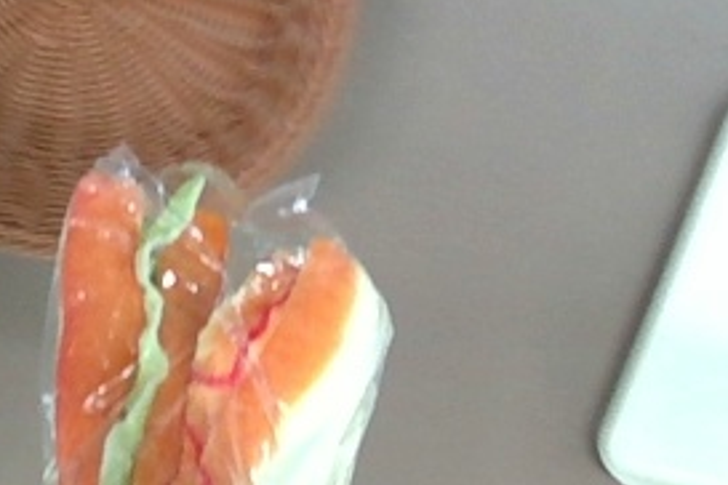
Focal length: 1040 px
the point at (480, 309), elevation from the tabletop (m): 0.000
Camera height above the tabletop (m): 0.572
